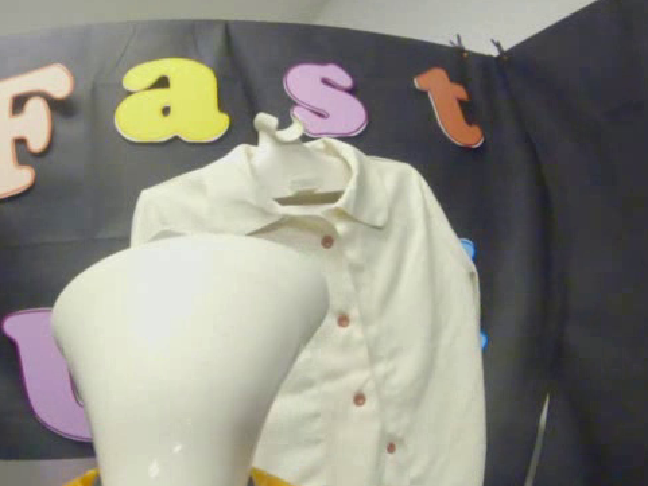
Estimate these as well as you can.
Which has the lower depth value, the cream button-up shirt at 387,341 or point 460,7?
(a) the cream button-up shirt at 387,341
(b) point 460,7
(a)
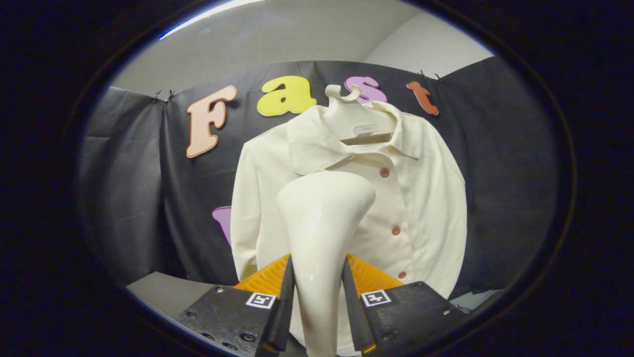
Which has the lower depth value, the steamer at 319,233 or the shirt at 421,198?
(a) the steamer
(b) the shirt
(a)
